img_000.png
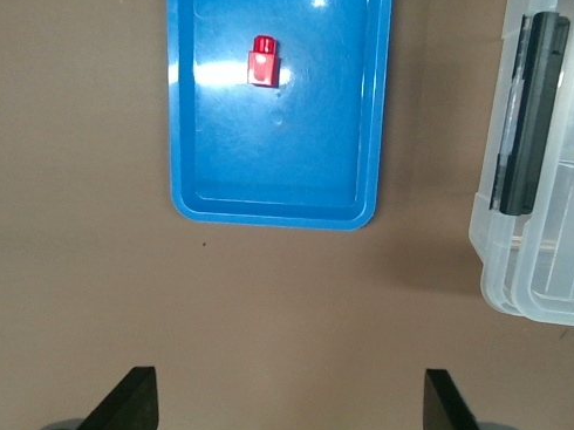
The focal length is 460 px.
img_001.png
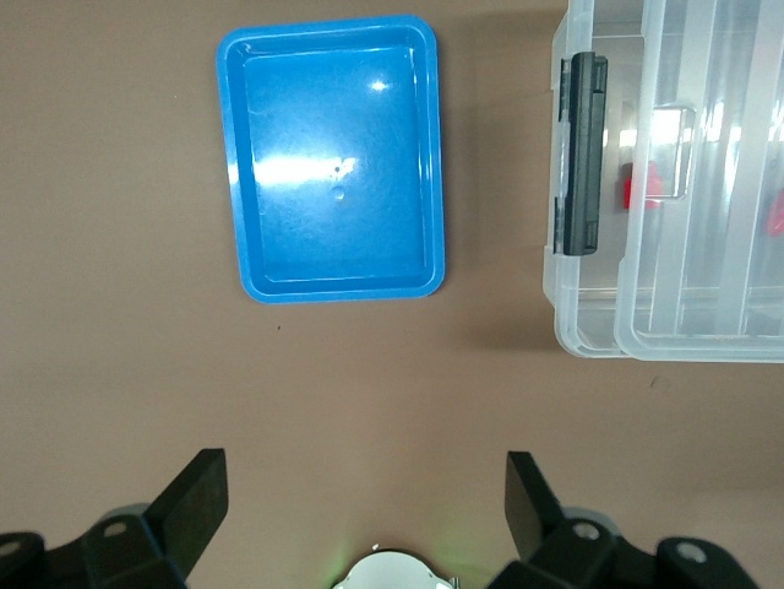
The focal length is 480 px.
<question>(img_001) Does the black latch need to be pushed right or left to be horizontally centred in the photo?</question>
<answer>left</answer>
